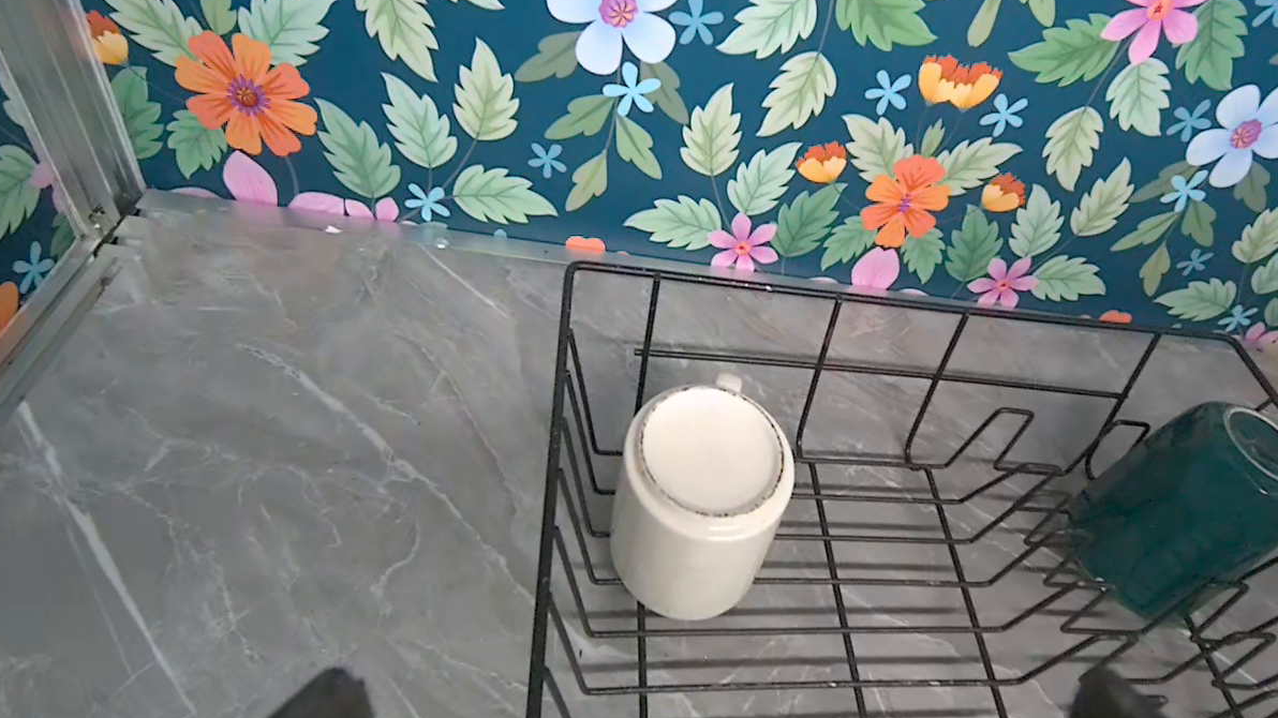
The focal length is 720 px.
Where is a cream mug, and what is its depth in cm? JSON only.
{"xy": [702, 491], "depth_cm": 32.6}
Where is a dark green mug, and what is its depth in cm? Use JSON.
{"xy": [1203, 495], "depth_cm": 38.0}
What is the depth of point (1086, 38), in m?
0.518
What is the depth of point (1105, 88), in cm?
54.3
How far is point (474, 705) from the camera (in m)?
0.339
